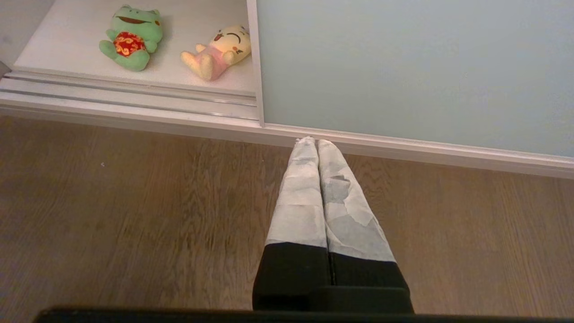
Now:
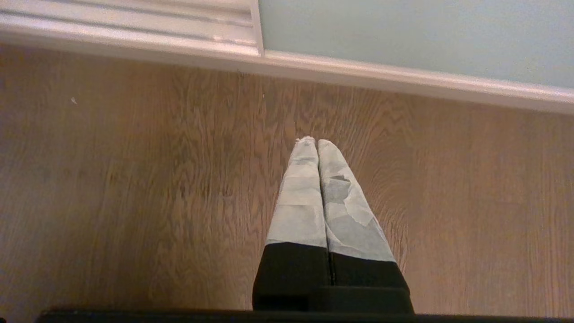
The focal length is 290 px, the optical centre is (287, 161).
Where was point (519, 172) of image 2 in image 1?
[488, 222]
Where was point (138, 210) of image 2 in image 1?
[146, 260]
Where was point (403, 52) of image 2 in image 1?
[373, 122]
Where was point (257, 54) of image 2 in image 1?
[259, 126]
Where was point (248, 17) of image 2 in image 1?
[253, 99]
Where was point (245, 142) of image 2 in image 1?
[246, 199]
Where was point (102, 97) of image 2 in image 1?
[127, 161]
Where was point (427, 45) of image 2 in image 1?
[389, 116]
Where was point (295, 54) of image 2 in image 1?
[288, 126]
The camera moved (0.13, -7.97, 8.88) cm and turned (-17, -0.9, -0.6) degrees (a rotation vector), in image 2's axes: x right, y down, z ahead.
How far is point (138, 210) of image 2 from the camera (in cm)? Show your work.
Same point in image 1: (146, 260)
Lens distortion: small
With the camera's turn undone = (146, 260) rotated by (17, 0.9, 0.6) degrees = (158, 169)
Disparity in y = 169 - 210 = -41 px
Pixels from centre = 169 - 161 = 8 px
Depth = (focal length * move down - pixels from centre * move ahead) / disparity = (290 * (-7.97) - 8 * 8.88) / (-41) = (-2311.3 - 71.04) / (-41) = -2382.34 / (-41) = 58.1 cm
